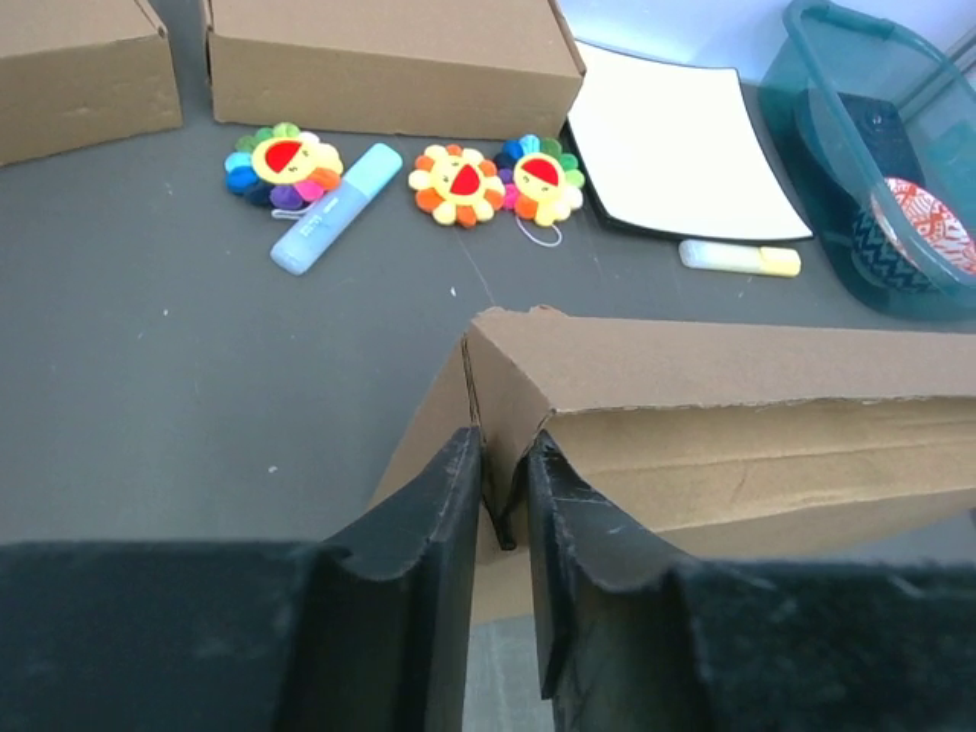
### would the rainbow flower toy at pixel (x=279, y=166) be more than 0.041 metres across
yes

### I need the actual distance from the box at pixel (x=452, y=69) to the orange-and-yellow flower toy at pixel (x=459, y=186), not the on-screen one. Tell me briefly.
Around 0.079 metres.

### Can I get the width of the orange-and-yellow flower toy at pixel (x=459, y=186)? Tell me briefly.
My estimate is 0.067 metres.

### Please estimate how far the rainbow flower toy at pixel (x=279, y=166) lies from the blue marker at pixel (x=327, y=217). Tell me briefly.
Straight line: 0.044 metres.

